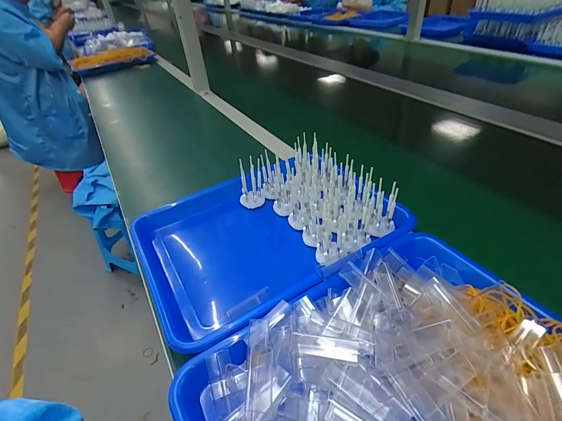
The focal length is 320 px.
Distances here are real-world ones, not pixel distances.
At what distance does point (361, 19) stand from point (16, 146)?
7.176 ft

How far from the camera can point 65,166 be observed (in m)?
2.01

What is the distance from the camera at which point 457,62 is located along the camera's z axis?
1.30 m

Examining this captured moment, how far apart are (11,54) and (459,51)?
2.18m

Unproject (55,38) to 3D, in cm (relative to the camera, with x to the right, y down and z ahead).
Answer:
(-154.9, -118.3, 219.5)

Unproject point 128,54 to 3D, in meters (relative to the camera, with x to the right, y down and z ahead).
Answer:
(-0.686, -0.703, 1.442)

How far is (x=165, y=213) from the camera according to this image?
49.3 centimetres

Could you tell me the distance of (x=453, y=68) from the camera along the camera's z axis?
4.350ft

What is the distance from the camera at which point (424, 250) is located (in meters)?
0.38

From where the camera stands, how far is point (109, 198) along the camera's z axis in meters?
1.14

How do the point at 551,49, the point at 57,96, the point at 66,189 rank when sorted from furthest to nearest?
the point at 66,189
the point at 57,96
the point at 551,49

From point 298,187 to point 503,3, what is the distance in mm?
1269

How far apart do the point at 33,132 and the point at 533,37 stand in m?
2.42

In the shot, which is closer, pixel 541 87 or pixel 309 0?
pixel 541 87

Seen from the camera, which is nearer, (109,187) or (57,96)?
(109,187)

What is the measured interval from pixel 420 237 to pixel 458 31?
1.29m

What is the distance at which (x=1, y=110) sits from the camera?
178.1cm

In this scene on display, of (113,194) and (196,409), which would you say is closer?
(196,409)

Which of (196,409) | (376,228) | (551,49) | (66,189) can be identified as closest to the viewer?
(196,409)

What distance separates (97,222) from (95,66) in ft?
2.56

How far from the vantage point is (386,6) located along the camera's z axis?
2.20m

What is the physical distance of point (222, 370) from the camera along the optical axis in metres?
0.29

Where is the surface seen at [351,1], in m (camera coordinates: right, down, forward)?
(0.498, -1.478, 2.263)
